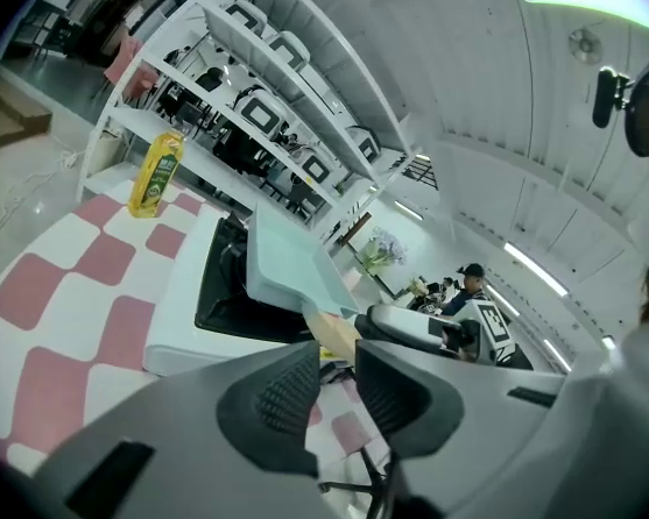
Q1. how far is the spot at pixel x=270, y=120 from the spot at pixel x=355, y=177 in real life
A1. 111.4 cm

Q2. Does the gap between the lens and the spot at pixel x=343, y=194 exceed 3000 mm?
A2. No

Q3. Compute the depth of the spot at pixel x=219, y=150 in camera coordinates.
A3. 139.4 cm

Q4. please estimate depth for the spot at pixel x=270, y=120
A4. 94.3 cm

